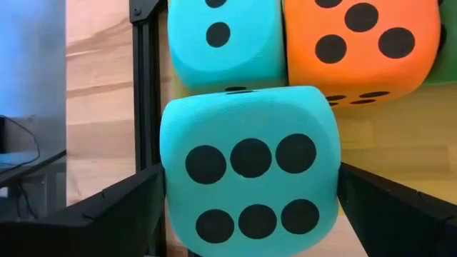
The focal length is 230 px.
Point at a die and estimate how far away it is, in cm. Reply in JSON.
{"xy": [251, 154], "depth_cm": 9.9}
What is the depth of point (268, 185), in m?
0.10
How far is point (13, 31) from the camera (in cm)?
153.0
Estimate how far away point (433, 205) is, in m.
0.07
